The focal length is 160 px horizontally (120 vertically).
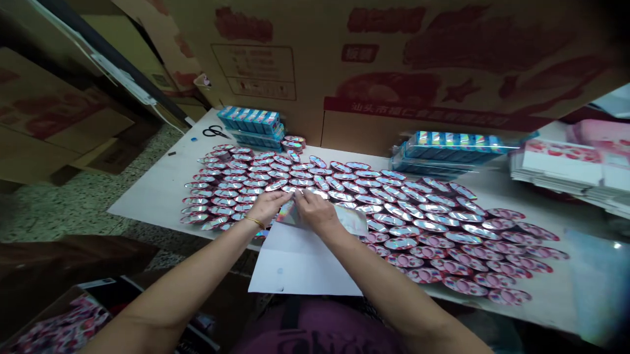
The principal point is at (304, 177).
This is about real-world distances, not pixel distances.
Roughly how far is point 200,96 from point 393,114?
3.029 feet

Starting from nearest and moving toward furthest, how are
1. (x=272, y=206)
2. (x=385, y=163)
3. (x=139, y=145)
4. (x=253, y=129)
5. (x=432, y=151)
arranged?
(x=272, y=206) < (x=432, y=151) < (x=253, y=129) < (x=385, y=163) < (x=139, y=145)

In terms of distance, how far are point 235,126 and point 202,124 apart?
39.3 cm

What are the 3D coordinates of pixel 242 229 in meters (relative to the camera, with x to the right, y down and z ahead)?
(-0.105, 0.117, 0.265)

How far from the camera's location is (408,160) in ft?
1.670

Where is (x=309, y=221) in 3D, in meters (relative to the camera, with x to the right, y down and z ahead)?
(0.011, 0.108, 0.292)

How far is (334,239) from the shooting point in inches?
11.17

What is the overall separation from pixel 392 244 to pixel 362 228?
10.8 cm

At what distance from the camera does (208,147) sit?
76.5 cm

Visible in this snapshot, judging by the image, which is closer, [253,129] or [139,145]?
[253,129]

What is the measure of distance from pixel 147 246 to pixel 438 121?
200.6 centimetres

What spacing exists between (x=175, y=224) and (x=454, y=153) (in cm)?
97.5

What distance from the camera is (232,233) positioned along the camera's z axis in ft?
0.853

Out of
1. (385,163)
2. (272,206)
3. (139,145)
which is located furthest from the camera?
(139,145)

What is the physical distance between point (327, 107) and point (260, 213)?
18.58 inches

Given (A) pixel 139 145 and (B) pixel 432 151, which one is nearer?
(B) pixel 432 151

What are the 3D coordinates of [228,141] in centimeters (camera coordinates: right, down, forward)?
(-37.8, -24.2, 77.5)

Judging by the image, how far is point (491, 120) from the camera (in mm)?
415

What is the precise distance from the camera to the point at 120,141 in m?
1.576

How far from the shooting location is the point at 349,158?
661 millimetres

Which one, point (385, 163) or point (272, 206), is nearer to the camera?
point (272, 206)

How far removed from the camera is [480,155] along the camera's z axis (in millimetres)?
440

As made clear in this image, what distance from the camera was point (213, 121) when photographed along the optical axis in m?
0.836
